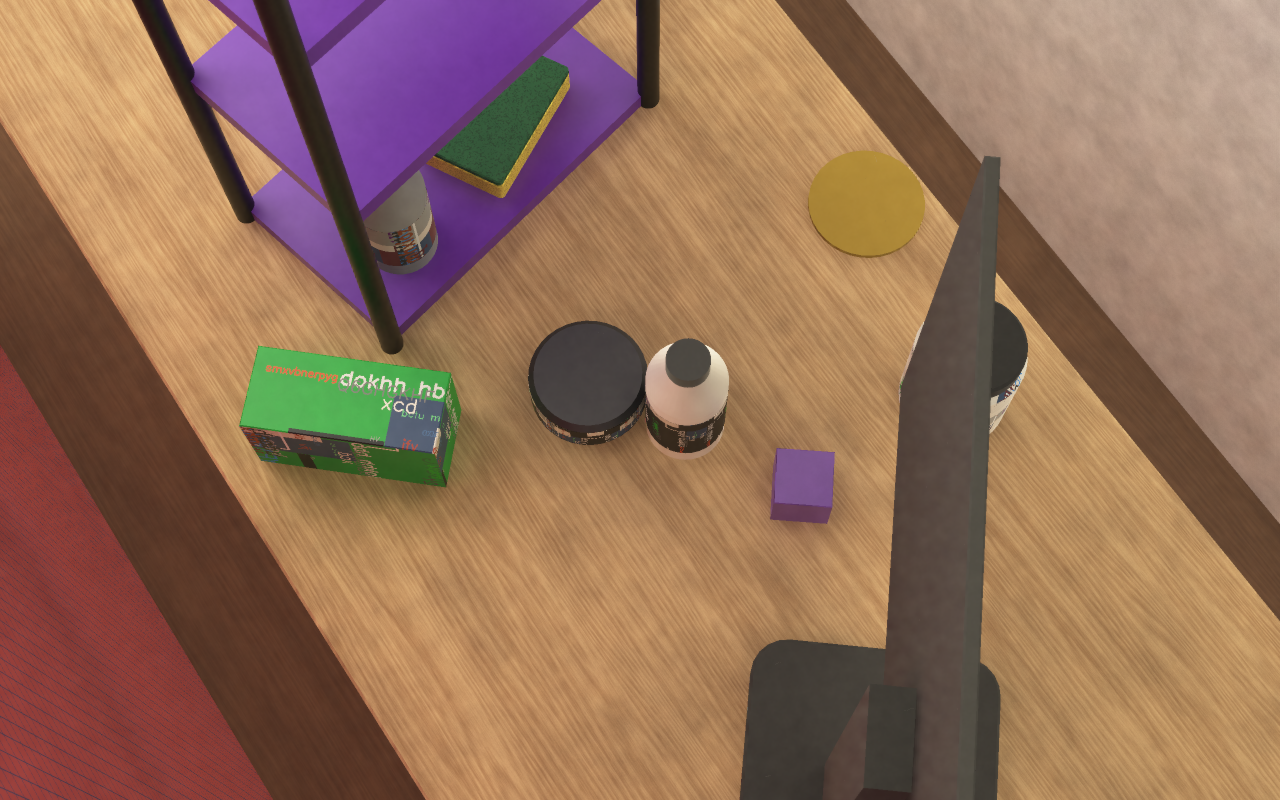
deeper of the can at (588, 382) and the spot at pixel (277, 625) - the spot at pixel (277, 625)
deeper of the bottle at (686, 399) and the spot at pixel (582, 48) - the spot at pixel (582, 48)
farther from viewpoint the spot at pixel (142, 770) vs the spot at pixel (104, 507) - the spot at pixel (104, 507)
